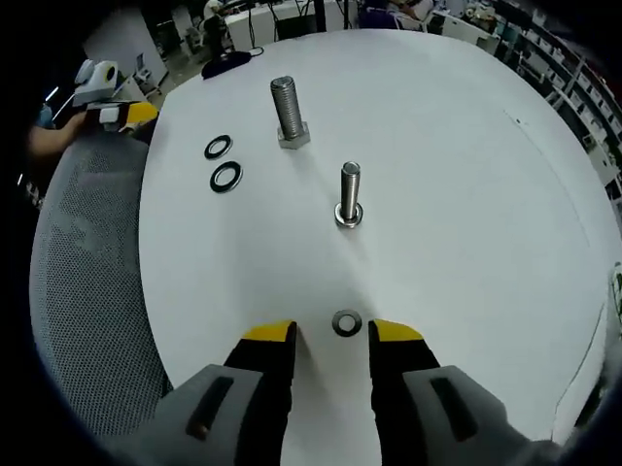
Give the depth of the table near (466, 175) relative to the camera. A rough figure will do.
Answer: Approximately 16 cm
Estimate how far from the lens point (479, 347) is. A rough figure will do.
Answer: Approximately 11 cm
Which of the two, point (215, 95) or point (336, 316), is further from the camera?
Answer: Point (215, 95)
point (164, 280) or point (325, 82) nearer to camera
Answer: Point (164, 280)
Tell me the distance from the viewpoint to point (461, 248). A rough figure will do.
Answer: Approximately 14 cm
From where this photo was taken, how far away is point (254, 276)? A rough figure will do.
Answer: Approximately 14 cm
